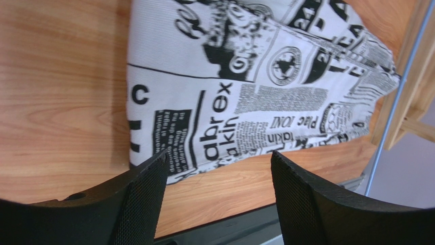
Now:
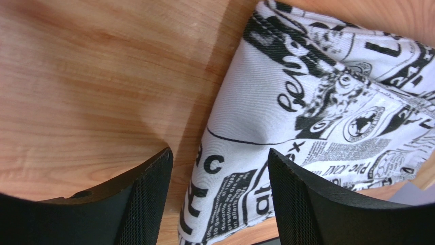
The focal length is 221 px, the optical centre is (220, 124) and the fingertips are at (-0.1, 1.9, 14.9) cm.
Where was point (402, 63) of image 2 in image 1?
[293, 3]
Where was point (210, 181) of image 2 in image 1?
[141, 112]
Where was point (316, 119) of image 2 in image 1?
[227, 53]
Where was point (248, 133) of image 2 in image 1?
[164, 62]
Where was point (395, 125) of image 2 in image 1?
[318, 69]
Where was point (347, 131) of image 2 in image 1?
[272, 74]
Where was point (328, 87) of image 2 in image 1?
[223, 18]
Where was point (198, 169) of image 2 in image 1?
[128, 103]
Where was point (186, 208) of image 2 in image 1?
[128, 146]
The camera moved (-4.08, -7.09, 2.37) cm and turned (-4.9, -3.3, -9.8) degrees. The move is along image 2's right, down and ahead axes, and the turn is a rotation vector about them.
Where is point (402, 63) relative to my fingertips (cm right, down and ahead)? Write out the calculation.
Same point in image 1: (293, 3)
Lens distortion: small
Without the rotation = (293, 3) rotated by (4.9, 3.3, 9.8) degrees = (334, -9)
Disparity in y = -9 − 63 = -72 px
Pixels from centre = -9 − 124 = -133 px
Depth = (focal length × move down − pixels from centre × move ahead) ÷ disparity = (221 × (-7.09) − (-133) × 2.37) ÷ (-72) = (-1566.89 − (-315.21)) ÷ (-72) = -1251.68 ÷ (-72) = 17.4 cm
Right of the camera ≈ 14.5 cm
Down from the camera ≈ -4.9 cm
From the fingertips = (right, down, depth) − fingertips = (14.5, -4.9, 17.4) − (-0.1, 1.9, 14.9) = (14.6, -6.8, 2.5) cm
Would the fingertips close on that exact spot? no
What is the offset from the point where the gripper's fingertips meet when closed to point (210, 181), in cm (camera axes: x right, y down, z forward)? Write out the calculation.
Same point in image 1: (141, 112)
Lens distortion: small
Without the rotation = (141, 112) rotated by (4.9, 3.3, 9.8) degrees = (159, 81)
Disparity in y = 81 − 181 = -100 px
Pixels from centre = 81 − 124 = -43 px
Depth = (focal length × move down − pixels from centre × move ahead) ÷ disparity = (221 × (-7.09) − (-43) × 2.37) ÷ (-100) = (-1566.89 − (-101.91)) ÷ (-100) = -1464.98 ÷ (-100) = 14.6 cm
Right of the camera = (x − centre x) × depth ÷ focal length = (210 − 220) × 14.6 ÷ 221 = -0.7 cm
Down from the camera = (y − centre y) × depth ÷ focal length = (181 − 124) × 14.6 ÷ 221 = 3.8 cm
From the fingertips = (right, down, depth) − fingertips = (-0.7, 3.8, 14.6) − (-0.1, 1.9, 14.9) = (-0.6, 1.9, -0.3) cm
Would the fingertips close on that exact spot? maybe
